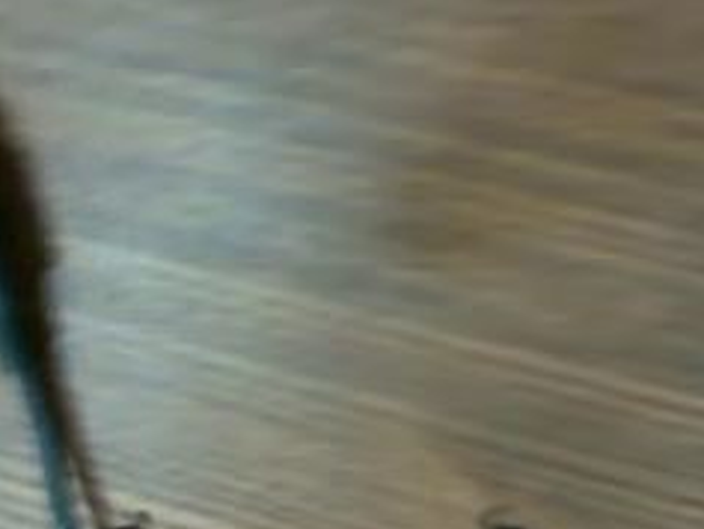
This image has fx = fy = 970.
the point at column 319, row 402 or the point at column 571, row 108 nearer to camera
point at column 571, row 108
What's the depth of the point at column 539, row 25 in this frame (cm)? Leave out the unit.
9.2
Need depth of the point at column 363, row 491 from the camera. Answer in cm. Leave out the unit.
13.3
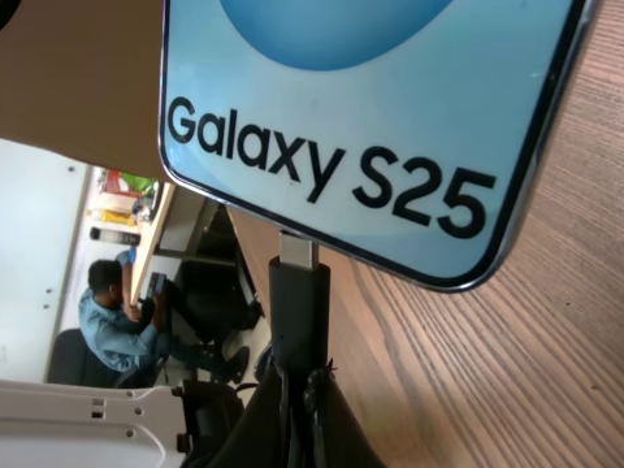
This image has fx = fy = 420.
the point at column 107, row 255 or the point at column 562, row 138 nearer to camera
point at column 562, row 138
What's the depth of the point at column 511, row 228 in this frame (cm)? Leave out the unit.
5.2
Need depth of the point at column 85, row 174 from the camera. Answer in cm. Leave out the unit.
212.2
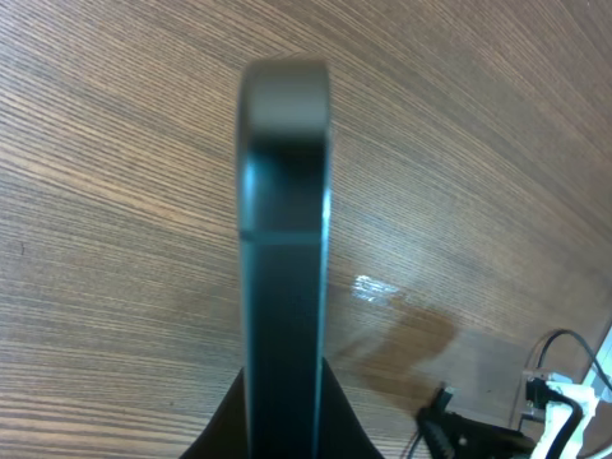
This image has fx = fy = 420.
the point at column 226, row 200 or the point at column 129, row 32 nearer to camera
point at column 129, row 32
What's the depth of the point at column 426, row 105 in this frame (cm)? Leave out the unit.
31.5
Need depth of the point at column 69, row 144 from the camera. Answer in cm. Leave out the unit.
21.1
